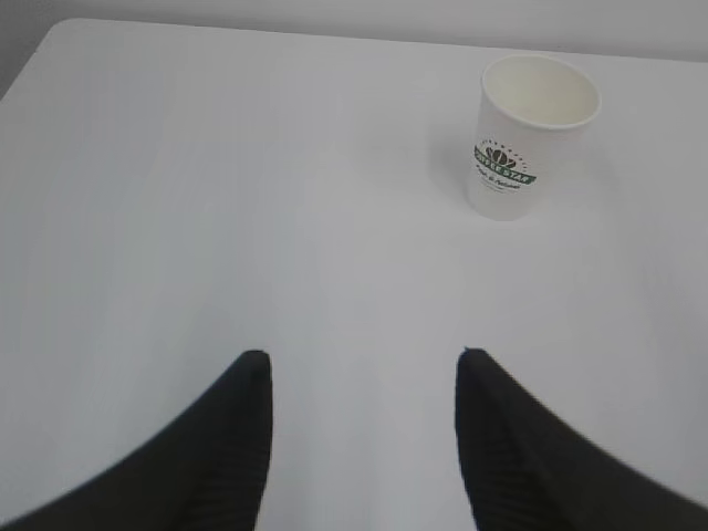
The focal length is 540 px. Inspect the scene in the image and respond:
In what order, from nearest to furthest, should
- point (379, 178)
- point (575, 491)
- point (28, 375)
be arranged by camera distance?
point (575, 491) → point (28, 375) → point (379, 178)

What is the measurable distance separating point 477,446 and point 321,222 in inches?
12.14

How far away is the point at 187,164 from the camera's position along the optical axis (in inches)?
16.82

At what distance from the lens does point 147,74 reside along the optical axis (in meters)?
0.495

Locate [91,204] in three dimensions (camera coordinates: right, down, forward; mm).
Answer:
(-192, -34, 394)

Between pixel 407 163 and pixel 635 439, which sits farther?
pixel 407 163

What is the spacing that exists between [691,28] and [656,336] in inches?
14.72

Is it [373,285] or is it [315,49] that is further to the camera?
[315,49]

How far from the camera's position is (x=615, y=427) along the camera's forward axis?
0.316m

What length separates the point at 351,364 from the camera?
329 millimetres

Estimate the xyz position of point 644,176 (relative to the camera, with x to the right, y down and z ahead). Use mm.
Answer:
(239, -62, 457)

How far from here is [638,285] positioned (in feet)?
1.257

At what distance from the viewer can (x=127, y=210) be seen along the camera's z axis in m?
0.393

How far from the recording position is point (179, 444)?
7.9 centimetres

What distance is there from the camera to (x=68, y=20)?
0.542 metres

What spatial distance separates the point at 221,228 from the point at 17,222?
138 millimetres

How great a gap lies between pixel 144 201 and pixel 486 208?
25.3 cm

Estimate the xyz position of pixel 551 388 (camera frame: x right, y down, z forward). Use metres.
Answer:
(0.116, 0.083, 0.328)

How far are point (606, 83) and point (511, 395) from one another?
0.540m

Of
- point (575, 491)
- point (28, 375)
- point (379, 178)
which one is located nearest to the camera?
point (575, 491)

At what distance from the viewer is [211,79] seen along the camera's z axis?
499mm

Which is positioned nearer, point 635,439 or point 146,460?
point 146,460

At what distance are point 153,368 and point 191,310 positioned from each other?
4.3 centimetres
